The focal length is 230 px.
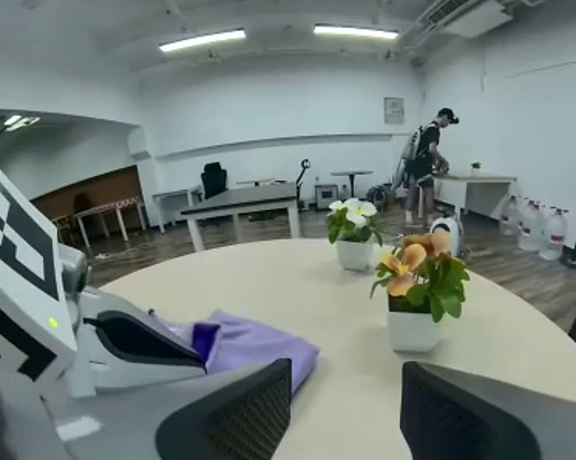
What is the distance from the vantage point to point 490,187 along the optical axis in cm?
255.3

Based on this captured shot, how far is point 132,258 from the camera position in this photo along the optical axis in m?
3.33

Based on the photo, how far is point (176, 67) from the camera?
3.97 meters

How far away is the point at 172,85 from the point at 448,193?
5.73 metres

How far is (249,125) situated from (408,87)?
329.7 centimetres

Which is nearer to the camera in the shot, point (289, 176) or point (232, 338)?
point (232, 338)

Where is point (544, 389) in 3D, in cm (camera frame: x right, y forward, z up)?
(25.7, 11.7, -16.9)

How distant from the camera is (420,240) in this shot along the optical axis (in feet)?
0.76

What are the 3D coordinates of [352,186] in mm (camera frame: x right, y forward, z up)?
(1154, 4127, 820)

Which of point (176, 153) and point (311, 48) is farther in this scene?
point (176, 153)

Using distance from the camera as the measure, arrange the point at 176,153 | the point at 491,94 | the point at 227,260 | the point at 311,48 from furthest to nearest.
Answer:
the point at 176,153
the point at 311,48
the point at 491,94
the point at 227,260

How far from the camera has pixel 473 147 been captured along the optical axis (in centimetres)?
281.8

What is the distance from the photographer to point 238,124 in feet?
14.57

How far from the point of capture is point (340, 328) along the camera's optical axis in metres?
0.31

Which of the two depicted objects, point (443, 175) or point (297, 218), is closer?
point (297, 218)

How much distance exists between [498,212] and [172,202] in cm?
593.4

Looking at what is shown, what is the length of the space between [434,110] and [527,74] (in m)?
2.14

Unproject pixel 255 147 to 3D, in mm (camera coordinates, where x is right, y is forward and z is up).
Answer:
(-666, 4610, 1611)

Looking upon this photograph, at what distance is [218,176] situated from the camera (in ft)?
15.29

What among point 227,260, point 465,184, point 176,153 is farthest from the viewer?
point 176,153

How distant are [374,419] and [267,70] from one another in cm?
510.1

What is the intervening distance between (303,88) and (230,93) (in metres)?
1.37

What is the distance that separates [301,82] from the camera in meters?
4.15
